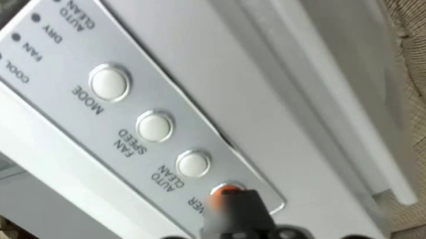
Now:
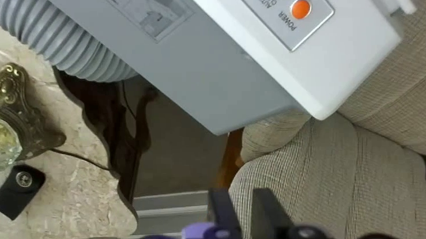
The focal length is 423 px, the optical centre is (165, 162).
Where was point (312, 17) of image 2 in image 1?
hidden
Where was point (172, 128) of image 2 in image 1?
hidden
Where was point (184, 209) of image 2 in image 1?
hidden
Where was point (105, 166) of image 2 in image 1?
out of view
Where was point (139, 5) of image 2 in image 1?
out of view
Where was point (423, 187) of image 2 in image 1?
out of view
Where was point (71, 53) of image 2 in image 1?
out of view
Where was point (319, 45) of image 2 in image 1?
out of view
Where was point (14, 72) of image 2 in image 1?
out of view
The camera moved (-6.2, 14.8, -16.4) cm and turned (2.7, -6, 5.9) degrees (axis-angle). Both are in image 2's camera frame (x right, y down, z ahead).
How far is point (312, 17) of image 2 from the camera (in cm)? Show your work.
Same point in image 1: hidden, so can't triangulate
Estimated depth ≈ 35.6 cm
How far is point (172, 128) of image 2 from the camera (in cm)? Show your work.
Same point in image 1: hidden, so can't triangulate
Estimated depth ≈ 149.3 cm
